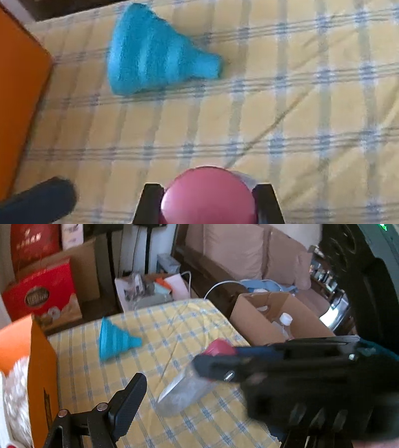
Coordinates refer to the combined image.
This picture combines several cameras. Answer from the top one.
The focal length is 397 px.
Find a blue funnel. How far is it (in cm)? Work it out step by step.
Position in the image: (162, 57)
Edges: (154, 11), (167, 87)
Apparent size = √((167 - 154)² + (87 - 11)²) = 77 px
True size ≈ 5.3 cm
Depth = focal length × true size / apparent size = 397 × 5.3 / 77 = 27.3 cm
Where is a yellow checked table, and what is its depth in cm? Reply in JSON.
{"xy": [378, 128], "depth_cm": 22.1}
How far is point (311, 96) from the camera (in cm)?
24.8
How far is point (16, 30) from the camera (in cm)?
29.8
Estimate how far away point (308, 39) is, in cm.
27.2
